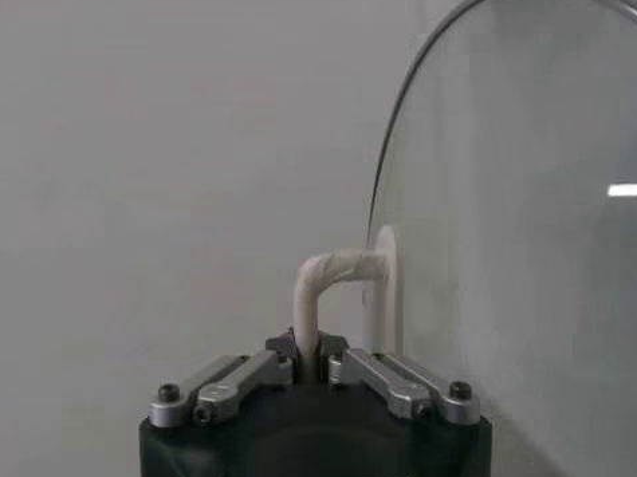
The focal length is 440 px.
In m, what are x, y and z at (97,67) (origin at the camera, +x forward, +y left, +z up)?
(0.521, 0.274, 0.212)

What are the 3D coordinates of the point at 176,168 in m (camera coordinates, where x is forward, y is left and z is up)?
(0.541, 0.179, 0.089)

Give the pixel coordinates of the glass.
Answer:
(546, 260)

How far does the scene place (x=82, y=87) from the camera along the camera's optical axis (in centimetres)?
52.1

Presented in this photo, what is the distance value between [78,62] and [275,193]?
29.4cm

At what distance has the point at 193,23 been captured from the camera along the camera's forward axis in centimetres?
53.0

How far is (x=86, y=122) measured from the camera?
0.525 m

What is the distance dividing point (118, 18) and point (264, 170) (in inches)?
10.22

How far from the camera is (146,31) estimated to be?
525mm

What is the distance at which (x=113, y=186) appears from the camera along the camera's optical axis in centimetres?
53.4

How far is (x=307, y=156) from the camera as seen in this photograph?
0.559 meters

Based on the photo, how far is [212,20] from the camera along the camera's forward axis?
533 millimetres

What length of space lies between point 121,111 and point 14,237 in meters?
0.211

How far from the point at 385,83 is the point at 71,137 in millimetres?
400

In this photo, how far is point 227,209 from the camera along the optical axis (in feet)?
1.812
